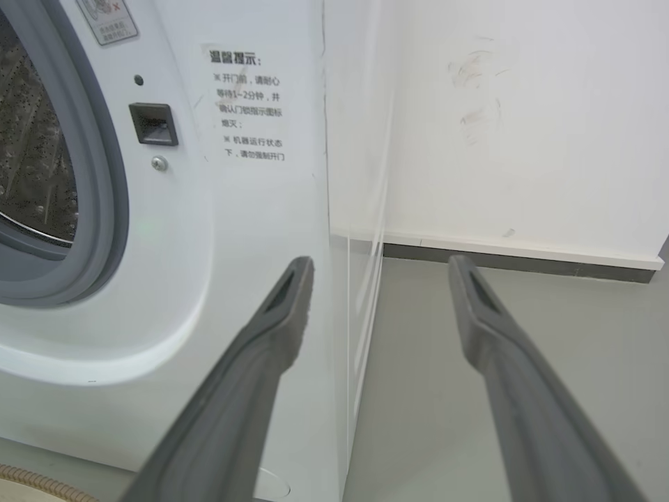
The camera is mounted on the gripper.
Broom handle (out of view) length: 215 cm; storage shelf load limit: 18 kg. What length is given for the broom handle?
215 cm
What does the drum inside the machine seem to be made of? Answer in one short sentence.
It seems to be made of metal.
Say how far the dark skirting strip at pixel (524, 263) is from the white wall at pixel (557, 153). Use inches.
11.0 in.
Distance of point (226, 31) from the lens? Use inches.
5.7 in.
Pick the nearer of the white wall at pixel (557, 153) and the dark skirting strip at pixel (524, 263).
The white wall.
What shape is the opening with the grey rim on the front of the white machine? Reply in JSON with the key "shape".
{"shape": "round"}
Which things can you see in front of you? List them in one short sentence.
I can see a white washing machine, a scuffed white wall, a grey floor, a ribbed hose and my two gripper fingers.
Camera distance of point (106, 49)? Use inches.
7.2 in.
